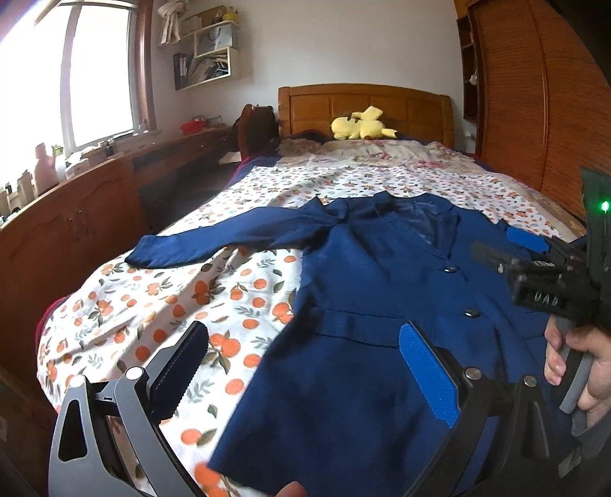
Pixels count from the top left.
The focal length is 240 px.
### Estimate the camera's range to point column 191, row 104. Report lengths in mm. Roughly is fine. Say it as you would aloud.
One thousand seven hundred nineteen millimetres

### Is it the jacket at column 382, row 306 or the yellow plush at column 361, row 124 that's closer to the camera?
The jacket

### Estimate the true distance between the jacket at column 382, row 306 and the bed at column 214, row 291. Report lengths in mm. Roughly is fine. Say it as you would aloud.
Two hundred fifty-six millimetres

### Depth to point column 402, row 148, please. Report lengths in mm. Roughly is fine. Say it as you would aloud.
One thousand three hundred forty-three millimetres

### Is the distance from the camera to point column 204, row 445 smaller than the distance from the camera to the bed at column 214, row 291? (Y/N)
Y

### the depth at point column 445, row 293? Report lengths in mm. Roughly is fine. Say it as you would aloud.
Two hundred ninety-three millimetres

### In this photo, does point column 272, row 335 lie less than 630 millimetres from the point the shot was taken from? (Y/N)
Y

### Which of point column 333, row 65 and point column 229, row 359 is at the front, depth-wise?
Point column 229, row 359

